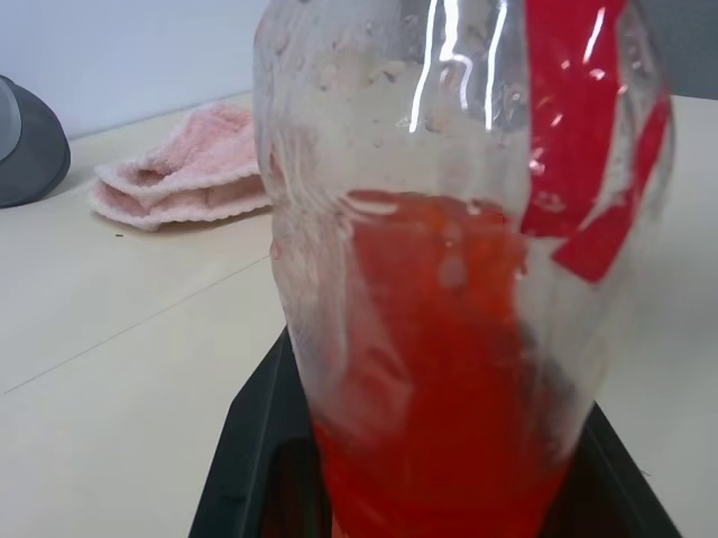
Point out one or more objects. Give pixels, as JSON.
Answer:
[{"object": "drink", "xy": [443, 369]}]

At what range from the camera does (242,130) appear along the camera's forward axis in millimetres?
390

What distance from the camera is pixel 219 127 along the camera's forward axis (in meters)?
0.385

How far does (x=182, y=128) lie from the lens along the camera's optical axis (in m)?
0.370

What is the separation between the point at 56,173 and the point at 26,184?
1.00 inches

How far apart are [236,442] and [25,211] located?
429 millimetres

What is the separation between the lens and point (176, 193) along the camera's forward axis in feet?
1.072

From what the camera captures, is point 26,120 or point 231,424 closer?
point 231,424

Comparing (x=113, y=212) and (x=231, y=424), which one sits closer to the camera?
(x=231, y=424)

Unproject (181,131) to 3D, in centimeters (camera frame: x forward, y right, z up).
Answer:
(36.7, -14.7, 11.7)

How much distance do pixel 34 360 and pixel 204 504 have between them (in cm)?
23.5

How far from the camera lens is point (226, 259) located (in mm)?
301

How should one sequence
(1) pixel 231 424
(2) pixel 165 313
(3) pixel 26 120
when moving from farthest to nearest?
(3) pixel 26 120 > (2) pixel 165 313 > (1) pixel 231 424

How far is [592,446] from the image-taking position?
6.6cm

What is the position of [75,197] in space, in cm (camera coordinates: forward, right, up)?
(39.8, -25.6, 6.7)

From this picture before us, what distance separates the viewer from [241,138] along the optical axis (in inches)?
14.55

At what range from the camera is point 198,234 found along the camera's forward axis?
332 millimetres
